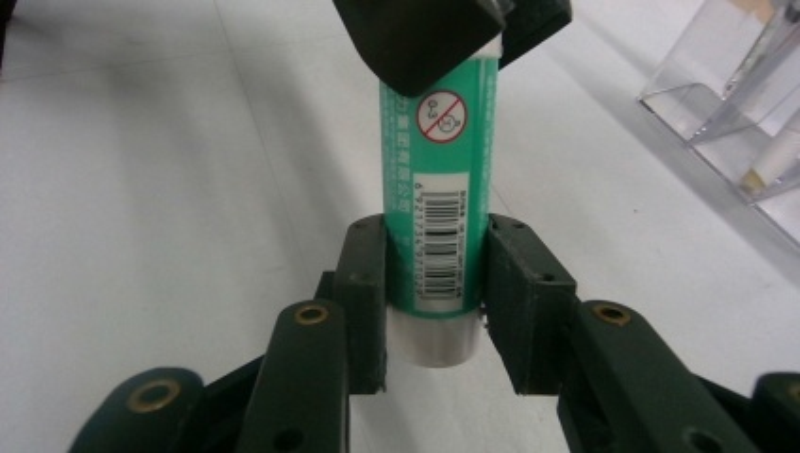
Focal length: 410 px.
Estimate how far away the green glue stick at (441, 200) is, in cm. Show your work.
Real size ≈ 2.1 cm
Endpoints: (384, 197), (488, 204)
Size in pixels = √((488 - 384)² + (204 - 197)²) = 104 px
Depth = focal length · real size / size in pixels = 410 · 2.1 / 104 = 8.3 cm
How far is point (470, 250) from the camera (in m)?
0.08
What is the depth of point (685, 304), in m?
0.17
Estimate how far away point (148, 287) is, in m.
0.15
